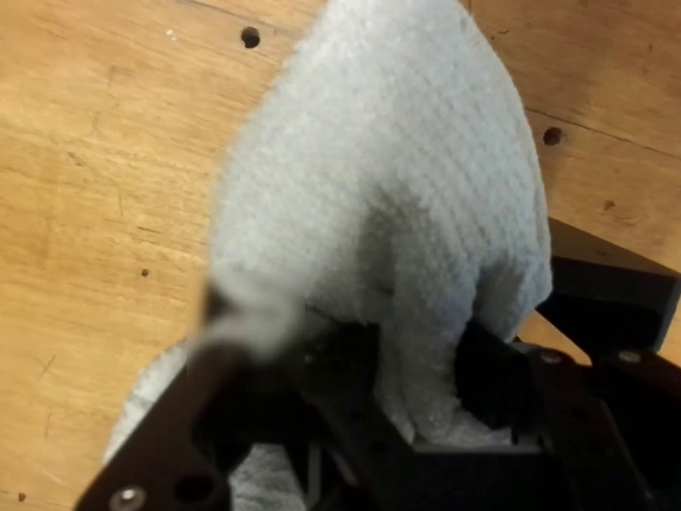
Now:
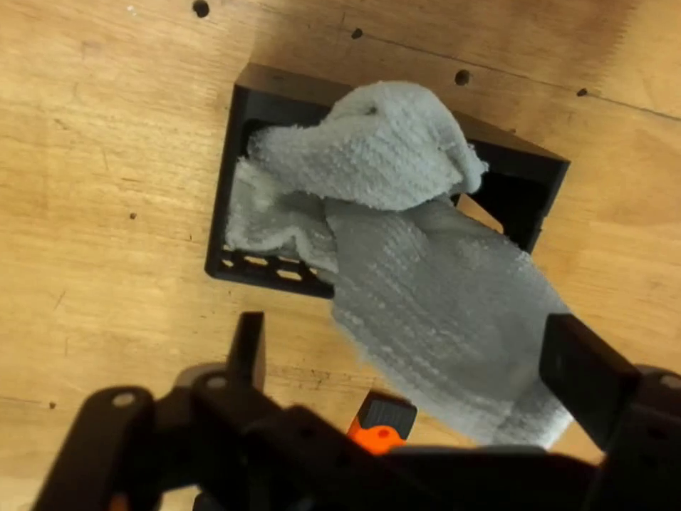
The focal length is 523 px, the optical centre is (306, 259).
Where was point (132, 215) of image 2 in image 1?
[145, 272]
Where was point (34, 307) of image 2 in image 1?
[16, 373]
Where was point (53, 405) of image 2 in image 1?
[22, 496]
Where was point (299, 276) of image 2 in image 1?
moved
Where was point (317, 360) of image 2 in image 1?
hidden
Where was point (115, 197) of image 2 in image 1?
[126, 248]
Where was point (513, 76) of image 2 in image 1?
[614, 139]
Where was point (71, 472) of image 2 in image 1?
on the gripper
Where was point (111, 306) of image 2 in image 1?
[107, 380]
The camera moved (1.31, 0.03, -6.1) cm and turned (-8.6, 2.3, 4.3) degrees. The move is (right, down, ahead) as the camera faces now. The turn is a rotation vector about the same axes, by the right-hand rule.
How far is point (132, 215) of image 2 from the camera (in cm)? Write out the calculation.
Same point in image 1: (145, 272)
Lens distortion: small
Without the rotation = (145, 272) rotated by (8.6, -2.3, -4.3) degrees = (119, 206)
Parallax in x = 119 - 132 = -13 px
Pixels from centre = 119 - 306 = -187 px
Depth = (focal length · move right - pixels from centre · move ahead) / parallax = (523 · 1.31 - (-187) · (-6.1)) / (-13) = (685.13 - 1140.7) / (-13) = -455.57 / (-13) = 35.0 cm
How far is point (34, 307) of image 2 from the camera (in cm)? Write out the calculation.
Same point in image 1: (16, 373)
Lens distortion: small
Without the rotation = (16, 373) rotated by (8.6, -2.3, -4.3) degrees = (2, 316)
Parallax in x = 2 - 34 = -32 px
Pixels from centre = 2 - 306 = -304 px
Depth = (focal length · move right - pixels from centre · move ahead) / parallax = (523 · 1.31 - (-304) · (-6.1)) / (-32) = (685.13 - 1854.4) / (-32) = -1169.27 / (-32) = 36.5 cm
